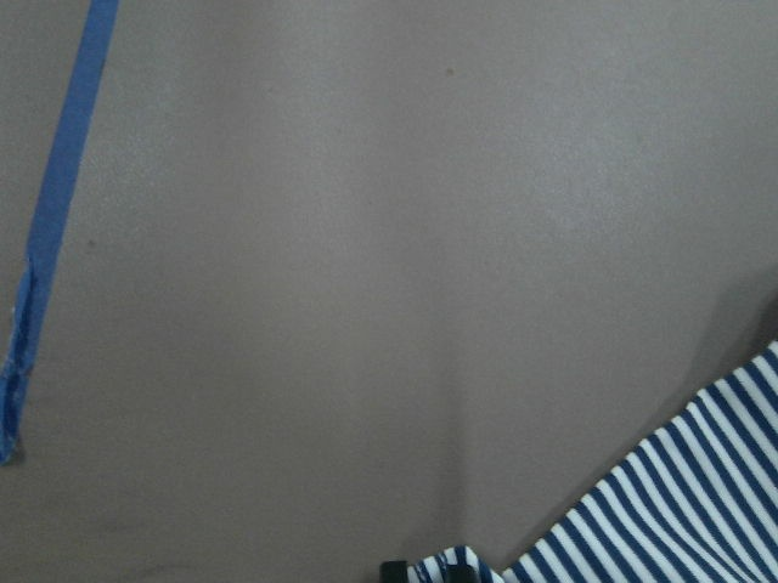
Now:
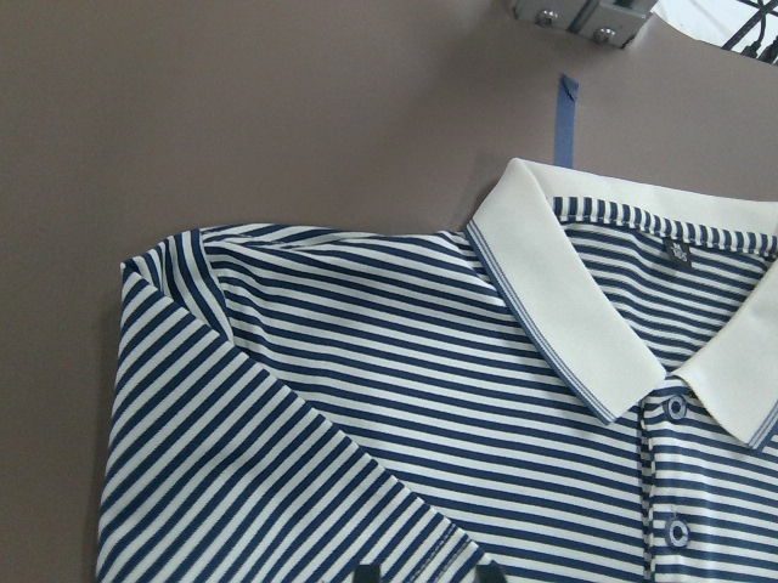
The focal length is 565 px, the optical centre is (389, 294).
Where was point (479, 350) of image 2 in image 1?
out of view
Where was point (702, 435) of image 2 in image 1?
out of view
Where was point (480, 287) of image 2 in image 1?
out of view
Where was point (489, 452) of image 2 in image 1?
out of view
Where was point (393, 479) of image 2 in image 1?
out of view
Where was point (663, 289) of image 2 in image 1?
out of view
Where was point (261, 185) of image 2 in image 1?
out of view
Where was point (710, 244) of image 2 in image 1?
out of view
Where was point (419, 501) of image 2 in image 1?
out of view
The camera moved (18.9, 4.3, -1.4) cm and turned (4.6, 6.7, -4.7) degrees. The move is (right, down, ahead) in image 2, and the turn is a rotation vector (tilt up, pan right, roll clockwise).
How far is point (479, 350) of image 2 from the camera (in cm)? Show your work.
In image 1: out of view, so can't triangulate
Depth by eye ≈ 23.4 cm
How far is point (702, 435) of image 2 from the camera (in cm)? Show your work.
In image 1: out of view, so can't triangulate
Depth by eye ≈ 24.0 cm
